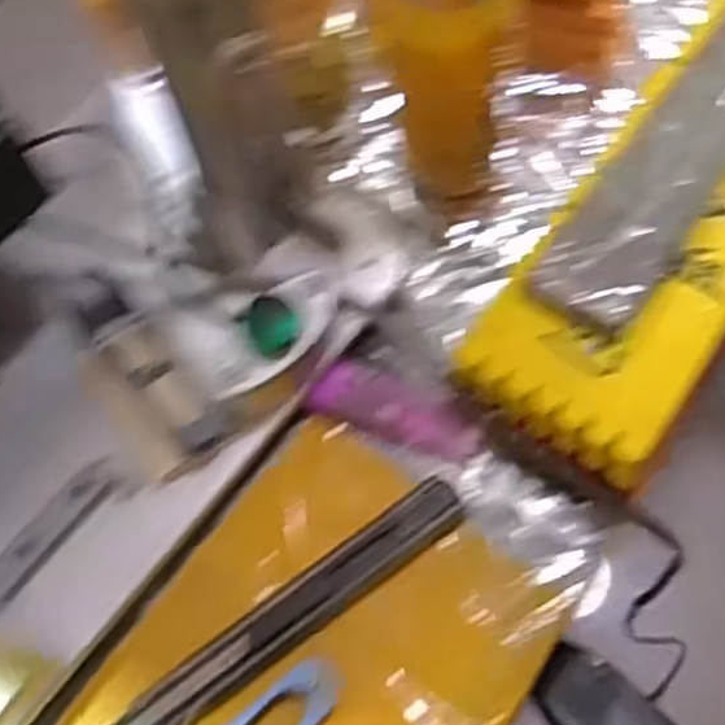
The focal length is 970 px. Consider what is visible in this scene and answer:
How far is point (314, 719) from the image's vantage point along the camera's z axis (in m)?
0.341

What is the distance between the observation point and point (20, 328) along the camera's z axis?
41.0 cm

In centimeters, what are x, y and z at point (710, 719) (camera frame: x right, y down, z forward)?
(44.7, 45.6, 126.3)

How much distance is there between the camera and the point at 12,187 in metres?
0.341

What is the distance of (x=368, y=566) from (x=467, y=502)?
4.4 cm

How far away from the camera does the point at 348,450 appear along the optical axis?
38.6cm

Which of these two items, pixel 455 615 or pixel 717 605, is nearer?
pixel 455 615

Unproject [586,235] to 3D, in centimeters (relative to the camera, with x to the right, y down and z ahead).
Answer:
(8.8, -4.9, 37.1)

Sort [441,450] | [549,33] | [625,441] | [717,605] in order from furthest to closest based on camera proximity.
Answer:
1. [717,605]
2. [549,33]
3. [441,450]
4. [625,441]

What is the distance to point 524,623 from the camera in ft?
1.167

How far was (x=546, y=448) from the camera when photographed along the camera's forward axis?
36.7 cm

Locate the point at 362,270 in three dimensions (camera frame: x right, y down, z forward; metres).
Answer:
(0.000, -0.037, 0.393)

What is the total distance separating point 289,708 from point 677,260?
0.704 ft

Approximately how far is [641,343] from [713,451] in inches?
40.36

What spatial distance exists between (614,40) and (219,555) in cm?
30.6

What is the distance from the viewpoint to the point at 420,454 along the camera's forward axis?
1.250 feet

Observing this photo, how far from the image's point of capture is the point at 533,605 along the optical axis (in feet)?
1.176

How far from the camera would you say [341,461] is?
1.261 ft

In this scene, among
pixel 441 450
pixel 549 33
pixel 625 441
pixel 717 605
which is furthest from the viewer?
pixel 717 605

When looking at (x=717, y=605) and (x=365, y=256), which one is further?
(x=717, y=605)

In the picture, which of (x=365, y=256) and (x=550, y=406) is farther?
(x=365, y=256)

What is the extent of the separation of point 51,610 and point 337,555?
98 millimetres

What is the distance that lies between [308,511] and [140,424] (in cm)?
7.0
